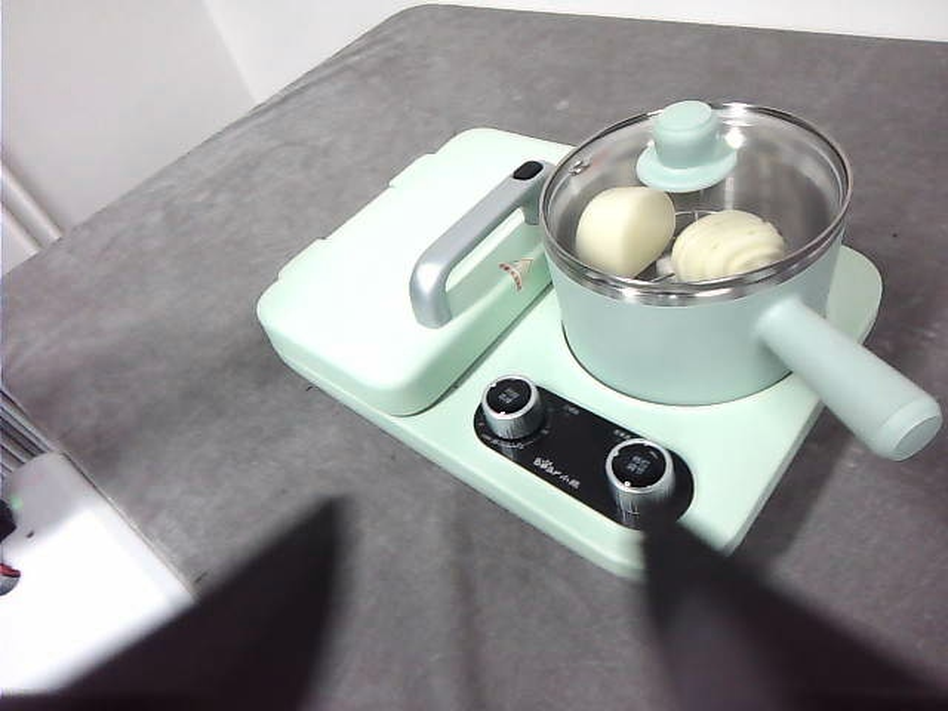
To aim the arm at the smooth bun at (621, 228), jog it 77 millimetres to the right and 0 millimetres up.
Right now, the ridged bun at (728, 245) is 278 millimetres from the gripper tips.
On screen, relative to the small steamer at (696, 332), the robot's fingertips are lower.
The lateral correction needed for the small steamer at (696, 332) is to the right.
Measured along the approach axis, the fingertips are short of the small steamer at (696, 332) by 204 millimetres.
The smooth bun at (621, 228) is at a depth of 382 millimetres.
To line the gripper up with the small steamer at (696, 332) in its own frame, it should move 103 millimetres to the right and 37 millimetres down.
